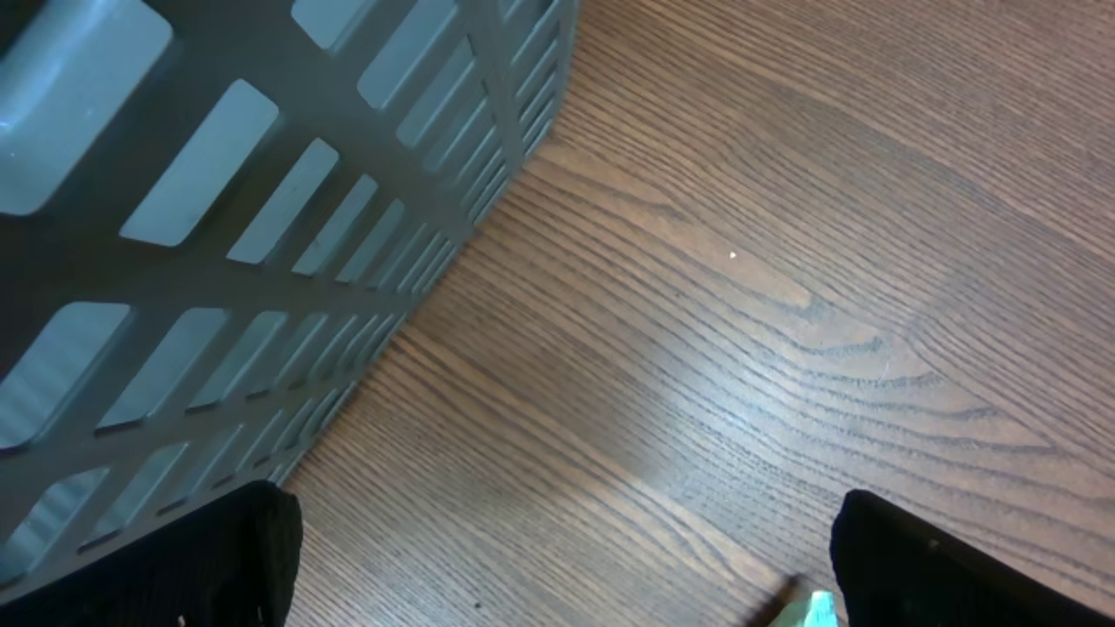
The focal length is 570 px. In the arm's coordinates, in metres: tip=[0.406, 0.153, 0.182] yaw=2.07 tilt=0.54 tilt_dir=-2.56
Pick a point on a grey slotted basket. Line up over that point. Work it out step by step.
Grey slotted basket: pixel (218, 227)
Spot straight below the gripper: (575, 415)
Offset right in the image ≈ -0.061 m
Offset up in the image ≈ 0.049 m
Image right, in the arm's axes = (cos(yaw), sin(yaw)) = (cos(2.07), sin(2.07)) = (-0.479, 0.878)
Image up, in the arm's axes = (-sin(yaw), cos(yaw)) = (-0.878, -0.479)
Move = offset right × image right + offset up × image up = -0.061 × (-0.479, 0.878) + 0.049 × (-0.878, -0.479) = (-0.014, -0.077) m
Target = tip + move = (0.406, 0.153) + (-0.014, -0.077) = (0.392, 0.076) m
Length of the move = √((-0.014)² + (-0.077)²) = 0.078 m
Already lined up (within 0.02 m)? 0.078 ≥ 0.02, so no
